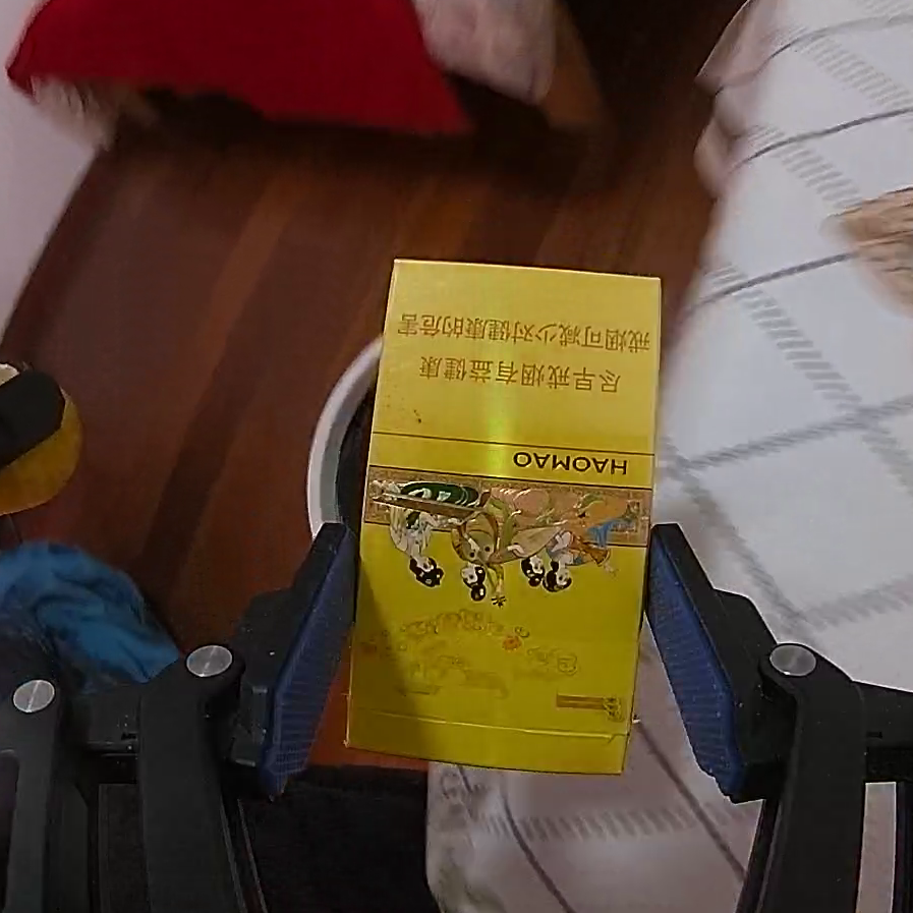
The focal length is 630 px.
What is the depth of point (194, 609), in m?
0.82
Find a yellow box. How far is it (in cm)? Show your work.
Location: (506, 501)
Endpoints: (364, 504), (648, 529)
Size in the image = √((648 − 364)² + (529 − 504)²) = 285 px
True size ≈ 5.2 cm
Distance = focal length × true size / size in the image = 630 × 5.2 / 285 = 11.5 cm
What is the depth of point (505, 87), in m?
0.66
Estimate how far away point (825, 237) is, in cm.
19.8
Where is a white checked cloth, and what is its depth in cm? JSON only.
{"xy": [829, 492], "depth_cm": 17.1}
